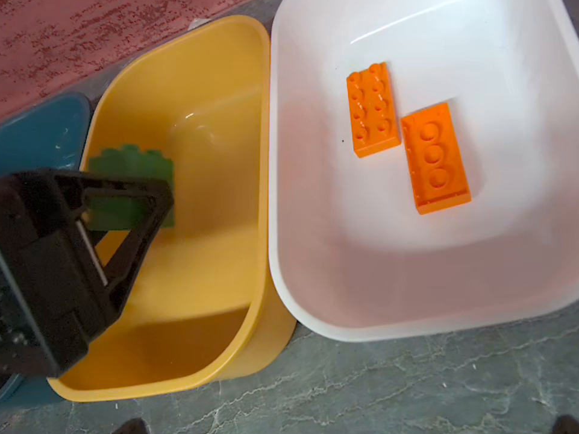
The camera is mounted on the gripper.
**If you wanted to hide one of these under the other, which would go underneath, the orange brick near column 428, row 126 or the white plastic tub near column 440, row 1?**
the orange brick

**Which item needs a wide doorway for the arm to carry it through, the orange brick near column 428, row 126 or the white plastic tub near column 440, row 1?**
the white plastic tub

